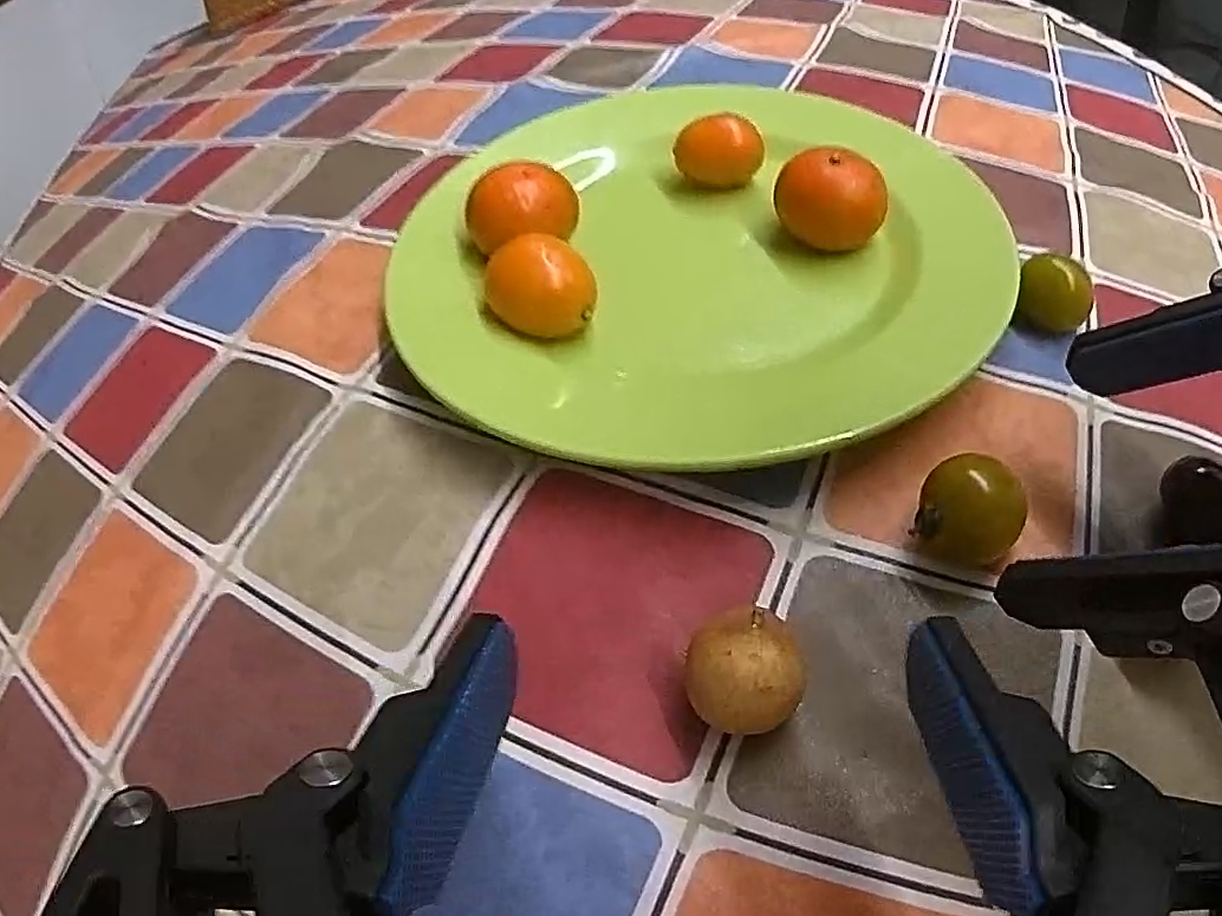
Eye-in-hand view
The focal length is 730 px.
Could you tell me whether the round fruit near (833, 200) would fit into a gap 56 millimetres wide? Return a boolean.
true
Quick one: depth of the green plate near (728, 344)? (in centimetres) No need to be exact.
22 centimetres
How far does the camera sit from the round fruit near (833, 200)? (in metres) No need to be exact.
0.23 metres
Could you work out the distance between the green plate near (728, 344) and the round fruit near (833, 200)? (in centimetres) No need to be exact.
6 centimetres
